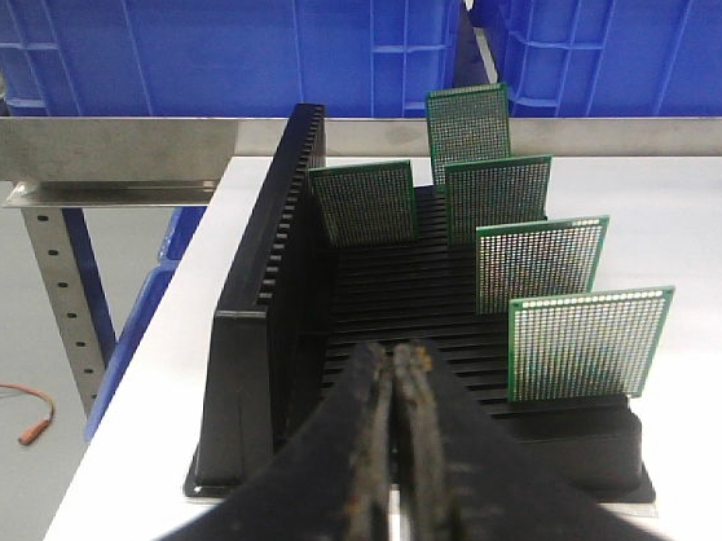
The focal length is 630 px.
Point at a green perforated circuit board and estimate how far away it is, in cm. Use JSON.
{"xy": [577, 344], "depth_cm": 26.1}
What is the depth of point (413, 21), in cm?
54.0
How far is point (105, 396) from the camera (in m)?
0.843
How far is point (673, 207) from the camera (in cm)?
52.2
